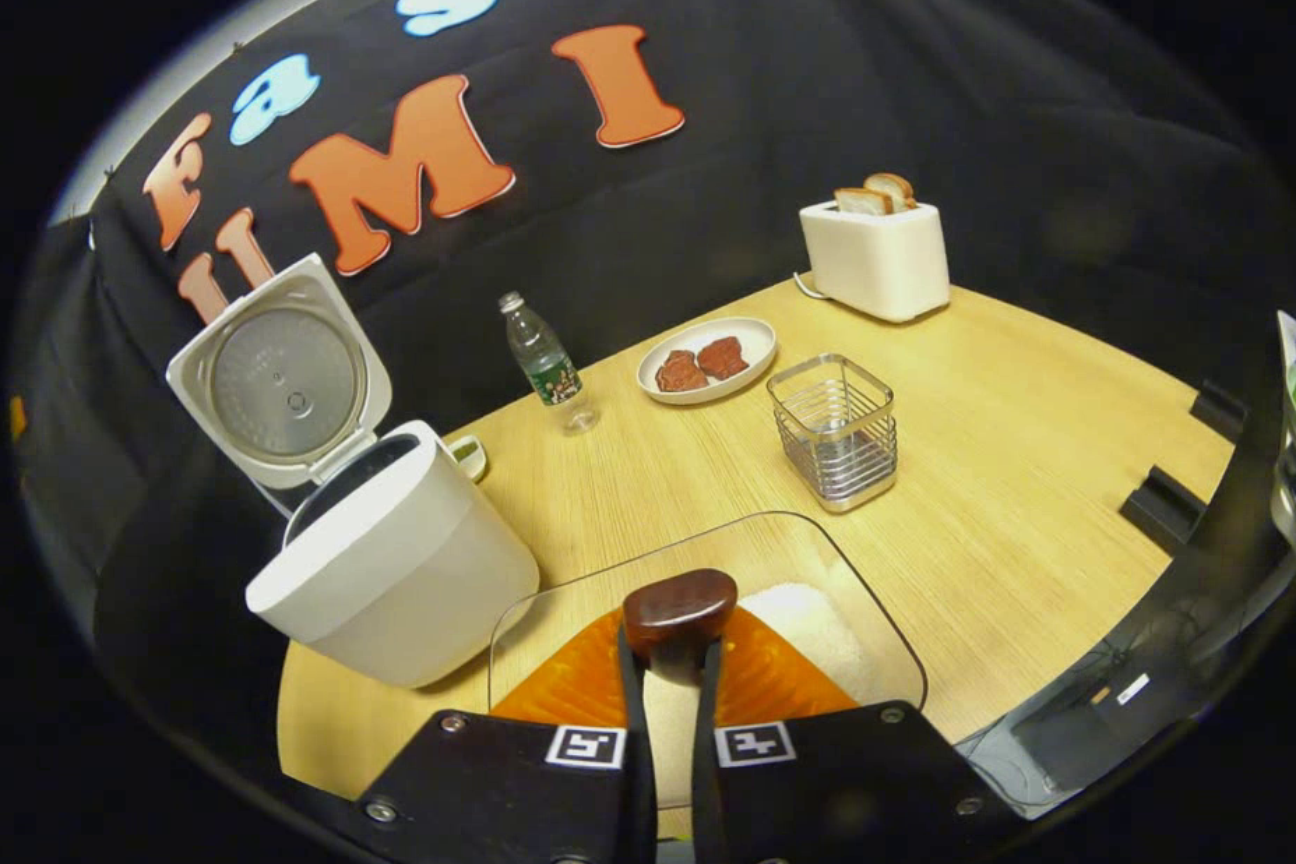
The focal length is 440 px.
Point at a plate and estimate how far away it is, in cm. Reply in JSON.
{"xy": [752, 331], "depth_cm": 60.9}
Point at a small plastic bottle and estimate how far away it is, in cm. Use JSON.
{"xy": [541, 355], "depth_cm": 53.5}
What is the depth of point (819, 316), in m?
0.608
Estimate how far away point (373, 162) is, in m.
0.506
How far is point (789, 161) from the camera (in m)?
0.670
